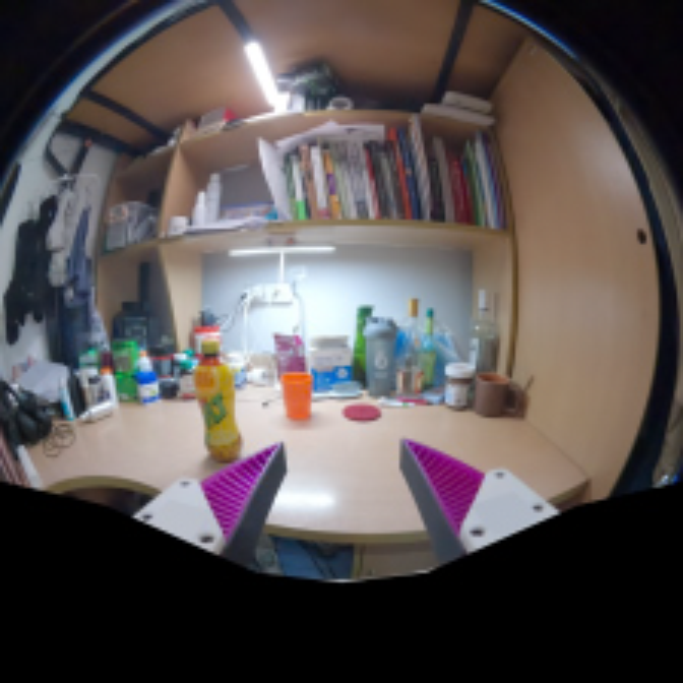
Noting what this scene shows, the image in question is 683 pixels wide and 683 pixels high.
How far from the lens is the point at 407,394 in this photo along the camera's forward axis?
733 millimetres

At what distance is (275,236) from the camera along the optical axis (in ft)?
2.185

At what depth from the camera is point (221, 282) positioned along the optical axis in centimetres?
101.5

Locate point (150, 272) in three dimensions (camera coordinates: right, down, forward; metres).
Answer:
(-0.921, -0.322, 0.997)

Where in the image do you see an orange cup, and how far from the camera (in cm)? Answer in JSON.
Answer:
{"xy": [294, 388], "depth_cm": 58.1}

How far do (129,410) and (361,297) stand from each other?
877mm

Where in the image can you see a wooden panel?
(580, 275)

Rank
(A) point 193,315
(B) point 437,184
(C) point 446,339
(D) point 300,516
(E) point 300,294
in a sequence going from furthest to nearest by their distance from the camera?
(E) point 300,294 → (A) point 193,315 → (C) point 446,339 → (B) point 437,184 → (D) point 300,516

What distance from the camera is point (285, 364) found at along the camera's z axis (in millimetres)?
849

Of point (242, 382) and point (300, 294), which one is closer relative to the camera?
point (242, 382)

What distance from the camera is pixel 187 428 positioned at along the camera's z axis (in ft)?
1.605

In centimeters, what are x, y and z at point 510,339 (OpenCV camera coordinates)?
(44.7, 0.0, 61.0)

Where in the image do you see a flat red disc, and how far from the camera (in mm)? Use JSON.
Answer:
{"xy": [364, 410], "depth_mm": 648}

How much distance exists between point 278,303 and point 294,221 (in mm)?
467

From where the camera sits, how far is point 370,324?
723mm

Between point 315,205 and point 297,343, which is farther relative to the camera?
point 297,343

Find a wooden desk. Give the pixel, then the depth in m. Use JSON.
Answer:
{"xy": [336, 464], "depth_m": 0.418}

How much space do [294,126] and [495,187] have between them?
23.30 inches

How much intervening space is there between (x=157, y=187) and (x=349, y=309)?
1060 millimetres

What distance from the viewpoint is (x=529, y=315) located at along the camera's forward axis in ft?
1.770

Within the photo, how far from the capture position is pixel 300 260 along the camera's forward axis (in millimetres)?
990

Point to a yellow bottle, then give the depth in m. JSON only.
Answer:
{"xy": [218, 404], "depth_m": 0.376}
